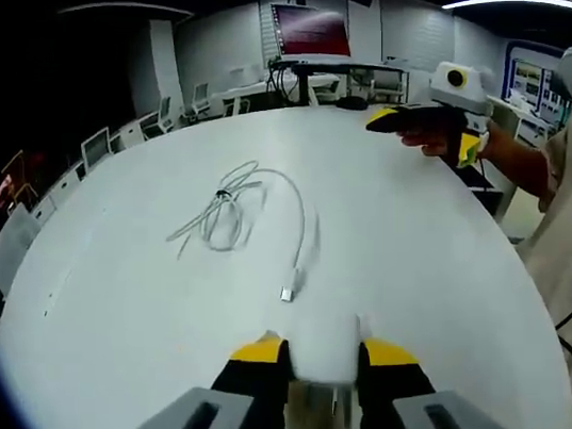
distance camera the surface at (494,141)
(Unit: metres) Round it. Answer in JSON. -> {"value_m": 0.21}
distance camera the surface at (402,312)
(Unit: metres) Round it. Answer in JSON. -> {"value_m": 0.13}
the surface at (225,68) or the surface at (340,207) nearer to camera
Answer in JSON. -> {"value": "surface at (340,207)"}
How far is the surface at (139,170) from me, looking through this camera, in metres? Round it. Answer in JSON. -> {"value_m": 0.46}
